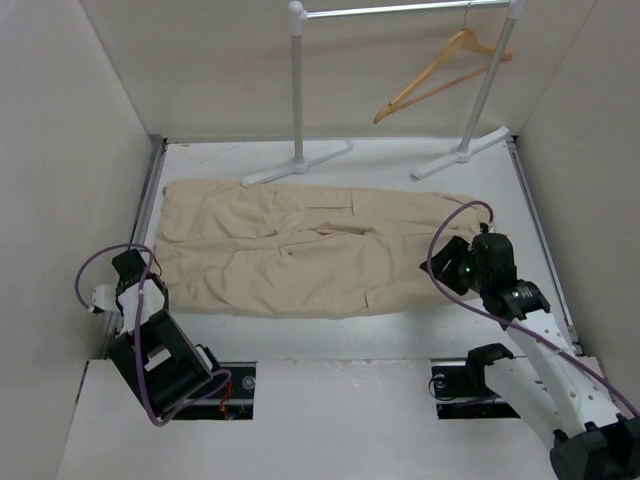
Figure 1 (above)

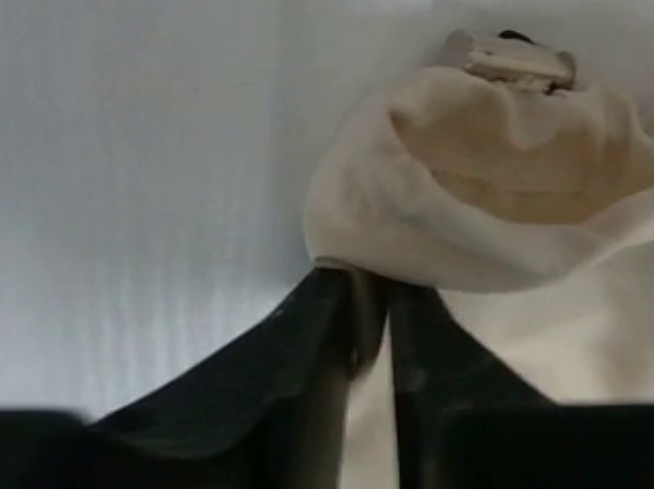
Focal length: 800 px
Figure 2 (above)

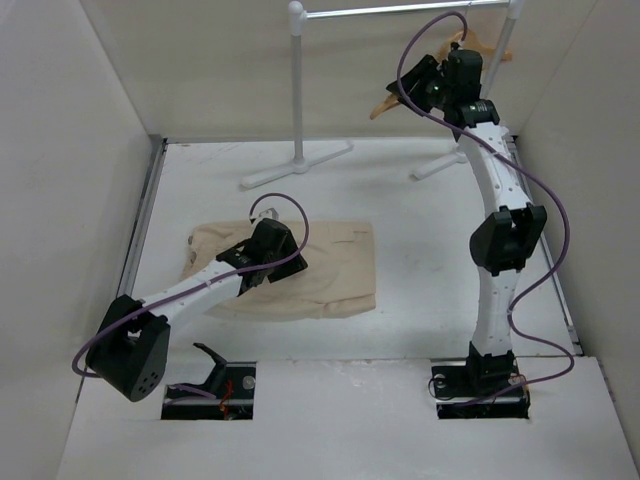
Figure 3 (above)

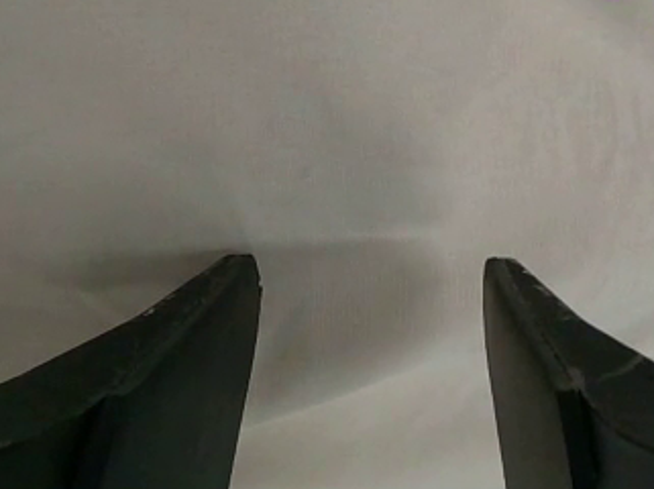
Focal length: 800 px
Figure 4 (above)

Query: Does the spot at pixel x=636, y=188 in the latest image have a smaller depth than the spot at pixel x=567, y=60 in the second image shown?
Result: Nope.
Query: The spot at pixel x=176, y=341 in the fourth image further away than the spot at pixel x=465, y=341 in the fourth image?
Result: Nope.
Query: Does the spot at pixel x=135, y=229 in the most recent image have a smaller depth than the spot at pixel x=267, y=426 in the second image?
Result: Nope.
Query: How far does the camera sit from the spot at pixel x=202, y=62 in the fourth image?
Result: 5.4 in.
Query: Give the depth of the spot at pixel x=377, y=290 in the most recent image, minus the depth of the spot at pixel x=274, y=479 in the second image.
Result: 4.2 in.
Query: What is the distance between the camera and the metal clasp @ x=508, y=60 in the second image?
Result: 5.4 in.
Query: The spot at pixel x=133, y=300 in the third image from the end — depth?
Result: 6.1 in.
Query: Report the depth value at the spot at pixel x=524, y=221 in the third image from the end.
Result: 5.9 in.
